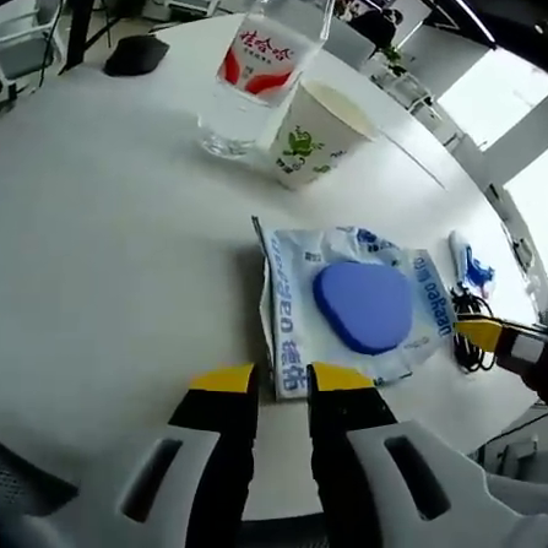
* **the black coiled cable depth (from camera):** 0.24 m.
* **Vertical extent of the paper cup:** 0.08 m.
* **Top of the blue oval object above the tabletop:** 0.02 m.
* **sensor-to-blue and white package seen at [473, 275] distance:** 0.35 m.
